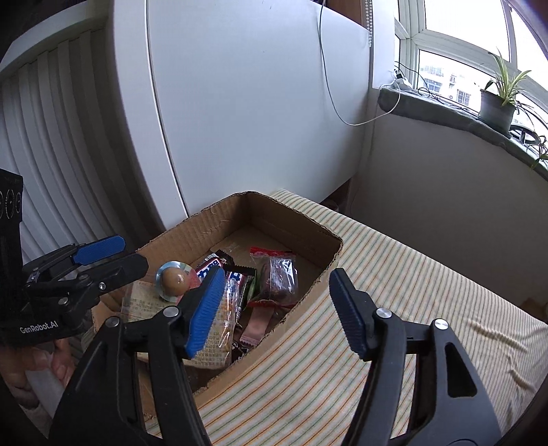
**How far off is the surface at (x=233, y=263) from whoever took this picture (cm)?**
Approx. 25.6cm

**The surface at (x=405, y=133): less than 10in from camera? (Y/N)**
N

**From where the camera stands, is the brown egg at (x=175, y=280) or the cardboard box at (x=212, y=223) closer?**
The brown egg

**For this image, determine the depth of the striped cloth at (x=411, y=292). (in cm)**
Approx. 21.9cm

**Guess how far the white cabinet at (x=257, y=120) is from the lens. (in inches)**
Approx. 12.1in

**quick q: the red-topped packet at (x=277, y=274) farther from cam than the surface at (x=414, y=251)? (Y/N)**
N

